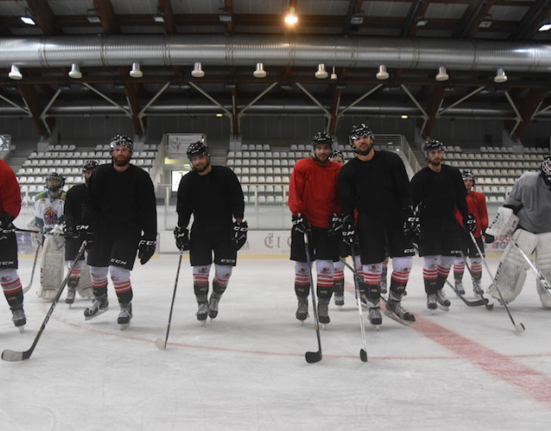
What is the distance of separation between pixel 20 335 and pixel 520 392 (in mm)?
3558

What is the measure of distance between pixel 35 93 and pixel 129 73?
5129mm

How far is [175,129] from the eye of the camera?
19.8 m

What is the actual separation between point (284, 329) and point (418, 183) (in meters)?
2.10

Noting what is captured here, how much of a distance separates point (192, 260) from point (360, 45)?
11876 millimetres

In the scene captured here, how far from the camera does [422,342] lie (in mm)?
3326

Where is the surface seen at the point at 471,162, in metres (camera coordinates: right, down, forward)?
(7.84, -2.13, 18.21)

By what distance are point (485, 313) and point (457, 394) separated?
2.68 m

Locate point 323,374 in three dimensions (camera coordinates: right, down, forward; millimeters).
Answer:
(270, 895, 2543)

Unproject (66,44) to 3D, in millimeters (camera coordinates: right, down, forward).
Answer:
(-6278, -5145, 13621)

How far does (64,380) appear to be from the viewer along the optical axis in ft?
8.07

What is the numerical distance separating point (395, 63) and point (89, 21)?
956 cm

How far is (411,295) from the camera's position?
5.75m

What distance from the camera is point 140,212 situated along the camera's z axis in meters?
4.06

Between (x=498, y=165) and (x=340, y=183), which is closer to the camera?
(x=340, y=183)

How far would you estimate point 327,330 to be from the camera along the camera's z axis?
12.4 ft

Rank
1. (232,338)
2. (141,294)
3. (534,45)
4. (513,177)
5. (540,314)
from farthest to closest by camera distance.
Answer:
(513,177), (534,45), (141,294), (540,314), (232,338)

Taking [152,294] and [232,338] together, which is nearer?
[232,338]

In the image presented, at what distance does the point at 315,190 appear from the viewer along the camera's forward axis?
4.11 meters

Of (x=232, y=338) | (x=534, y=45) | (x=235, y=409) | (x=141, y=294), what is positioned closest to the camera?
(x=235, y=409)

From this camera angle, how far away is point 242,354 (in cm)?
301

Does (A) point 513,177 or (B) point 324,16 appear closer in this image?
(B) point 324,16

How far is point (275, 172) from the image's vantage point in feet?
55.7
